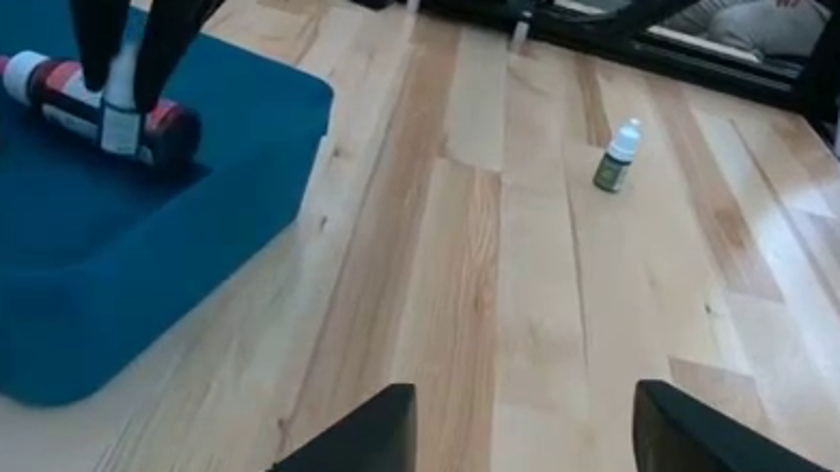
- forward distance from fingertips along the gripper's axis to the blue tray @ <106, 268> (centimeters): 10.6
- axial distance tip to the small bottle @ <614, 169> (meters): 0.368
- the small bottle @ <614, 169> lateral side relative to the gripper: right
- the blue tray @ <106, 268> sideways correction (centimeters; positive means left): 12.1
